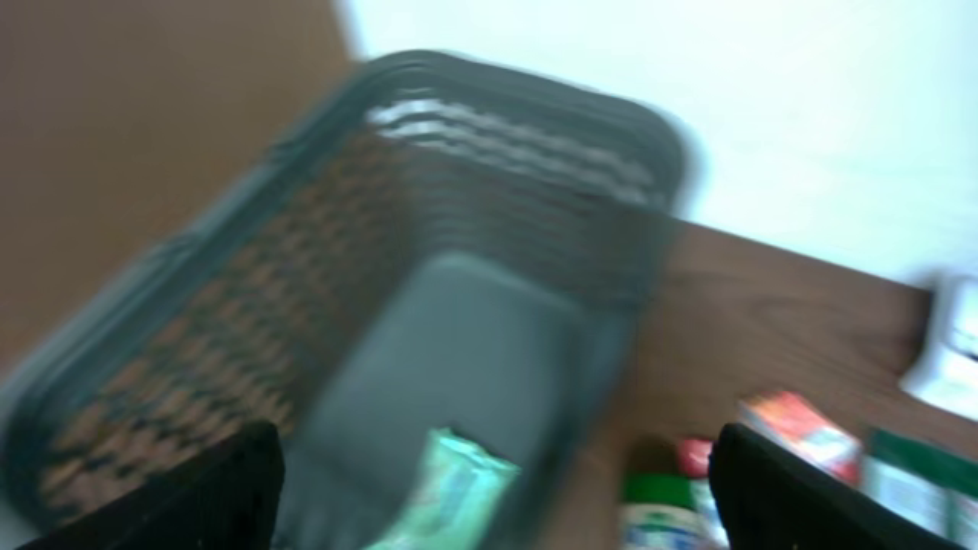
For a person standing where the camera is and facing the same way, which hand, right or left, is farther from the ribbed green lid? left
Which direction of camera yaw, right or left, would take the ribbed green lid farther from the middle of the image? left
Scanning the photo from its left edge to its right, does the centre come before or after the green-lidded Knorr jar? before
